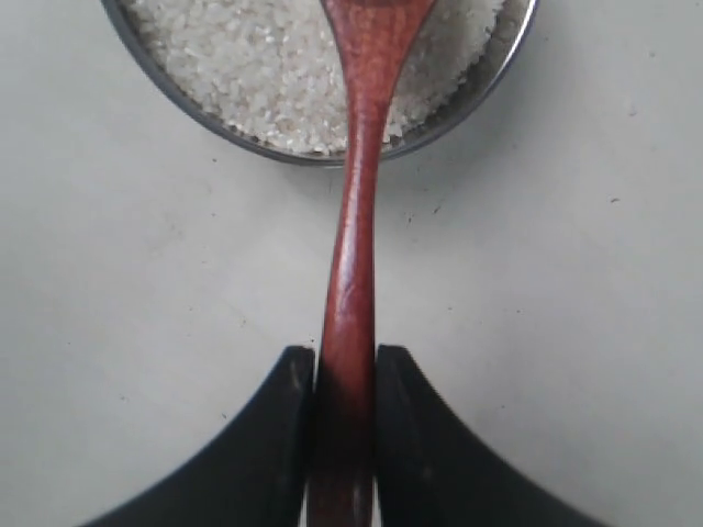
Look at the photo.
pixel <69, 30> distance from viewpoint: 0.205 m
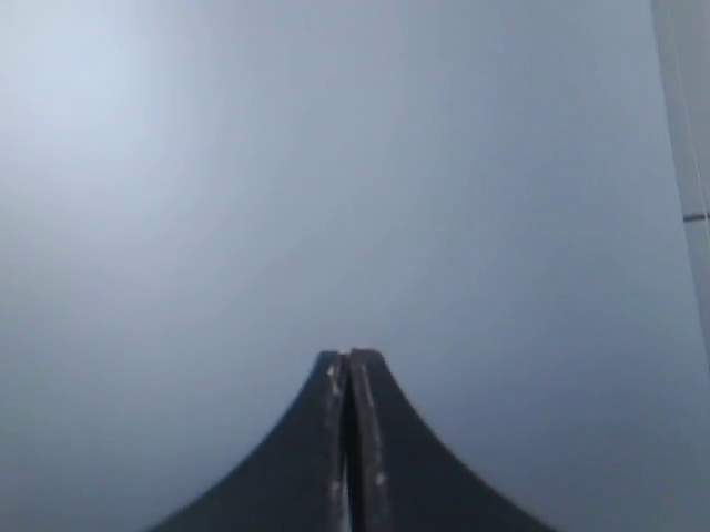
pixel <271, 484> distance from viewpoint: 0.068 m
